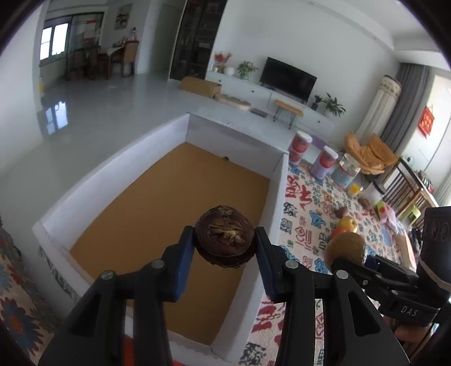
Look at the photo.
How wide is the dark brown wrinkled fruit at x=224, y=233, for grasping purposes? (Unit: cm) Answer in JSON.
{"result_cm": 3.6}

Give me the depth of the dark brown wrinkled fruit at x=224, y=233. (Unit: cm) Answer in JSON.
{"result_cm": 10.3}

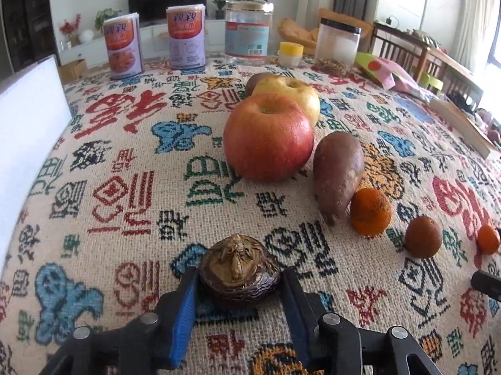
How wide is the red apple at x=267, y=138, for grasping purposes? (Unit: cm) Answer in JSON.
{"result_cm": 6.1}

Give me the depth of the brown sweet potato at x=339, y=157. (Unit: cm) Answer in JSON.
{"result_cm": 14.6}

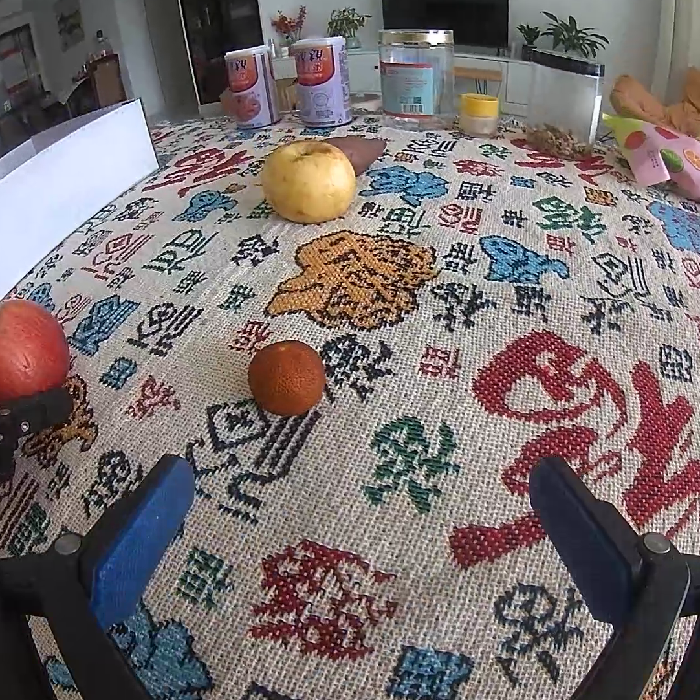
How wide is the brown fruit at x=286, y=372, for grasping purposes? (Unit: cm) Answer in JSON.
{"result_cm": 3.1}

Give me the depth of the yellow apple at x=308, y=176. (Unit: cm) Answer in JSON.
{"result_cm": 24.5}

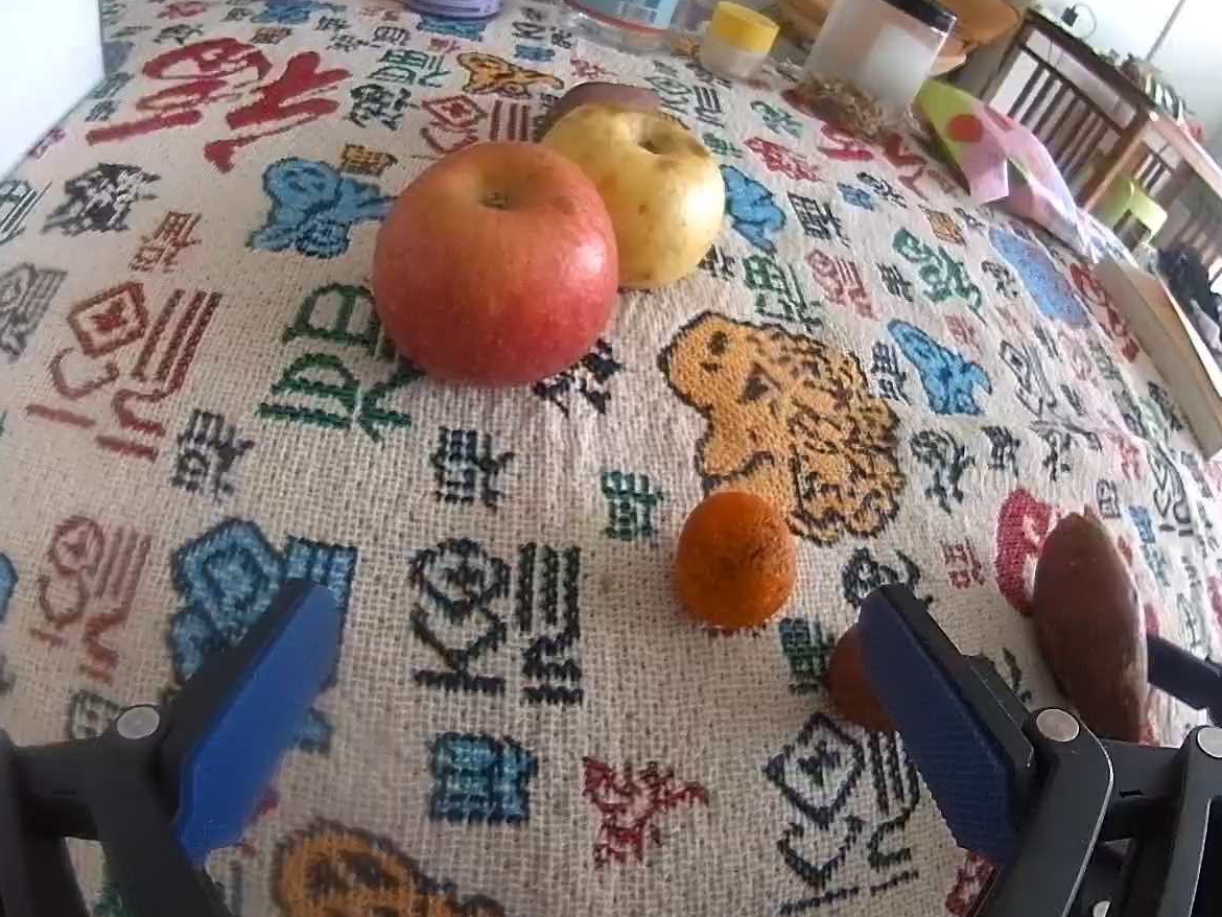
Give me the depth of the red apple at x=496, y=251. (Unit: cm) Answer in JSON.
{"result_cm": 14.1}

